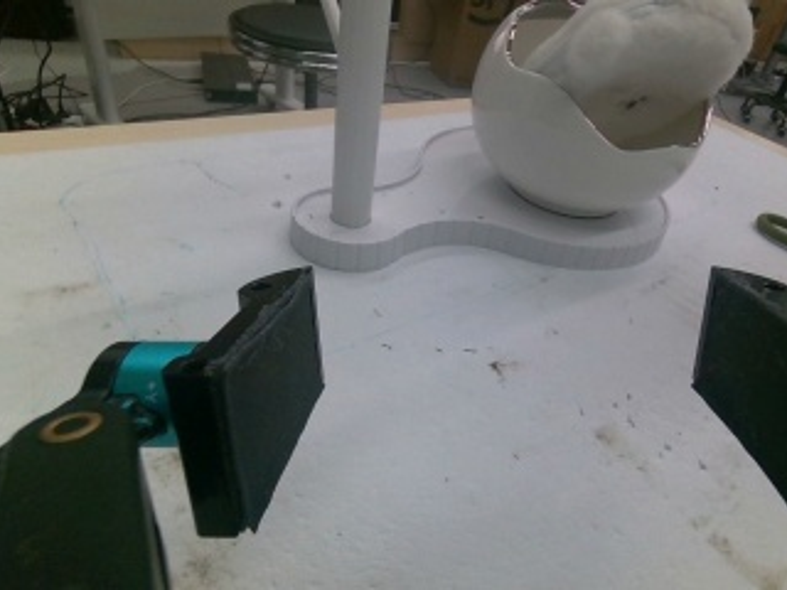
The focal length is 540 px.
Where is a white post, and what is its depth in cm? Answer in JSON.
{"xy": [355, 202], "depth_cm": 26.0}
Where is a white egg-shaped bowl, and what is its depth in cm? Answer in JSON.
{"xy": [584, 178], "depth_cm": 28.1}
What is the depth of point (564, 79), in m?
0.257
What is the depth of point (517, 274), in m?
0.286
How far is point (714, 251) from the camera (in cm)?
35.2
